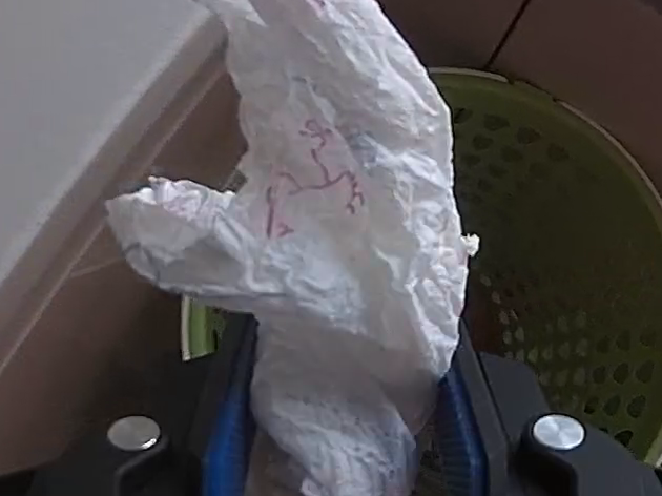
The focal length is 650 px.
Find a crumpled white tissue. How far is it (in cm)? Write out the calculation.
Location: (312, 213)
Edge pixels: (110, 232), (452, 162)
Span in the image = sqrt((452 - 110)^2 + (232 - 162)^2) = 349 px
Actual span: about 4.8 cm
Depth = focal length * actual span / span in the image = 650 * 4.8 / 349 = 8.9 cm
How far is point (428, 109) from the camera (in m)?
0.086
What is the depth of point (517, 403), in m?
0.083
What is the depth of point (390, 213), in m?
0.084
